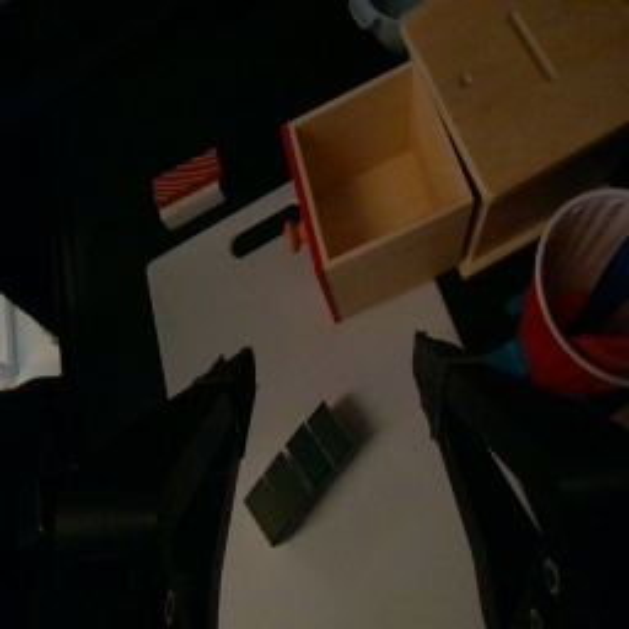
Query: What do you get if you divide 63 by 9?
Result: Dividing 63 by 9 gives 7.
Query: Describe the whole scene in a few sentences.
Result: In a dimly lit scene, a black gripper is positioned above a pale board with a dark green block on it. A light wooden box with an open, red-fronted drawer sits near the top, with a red cup holding some items at the right. A red and white block lies on the dark surface to the left of the drawer.
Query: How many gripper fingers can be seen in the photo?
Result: Two
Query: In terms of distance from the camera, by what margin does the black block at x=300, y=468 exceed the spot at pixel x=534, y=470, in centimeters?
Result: 21.3
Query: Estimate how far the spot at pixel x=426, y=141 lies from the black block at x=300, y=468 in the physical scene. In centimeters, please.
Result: 22.8
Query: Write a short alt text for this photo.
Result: A robot gripper over a pale board near an open wooden drawer and a red cup in dim light.
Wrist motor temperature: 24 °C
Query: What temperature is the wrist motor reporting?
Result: 24 °C
